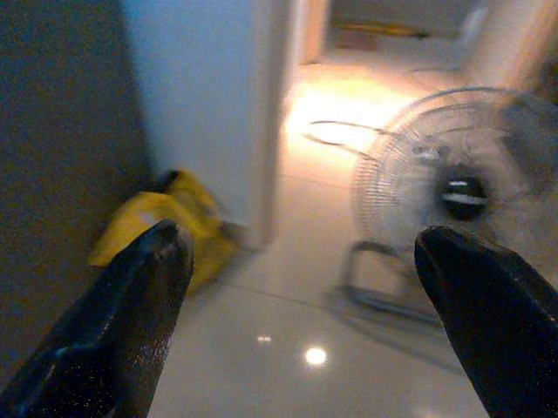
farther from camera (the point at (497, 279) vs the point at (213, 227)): the point at (213, 227)
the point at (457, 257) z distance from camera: 84 millimetres
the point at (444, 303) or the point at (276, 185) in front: the point at (444, 303)
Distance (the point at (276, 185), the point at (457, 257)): 847 millimetres
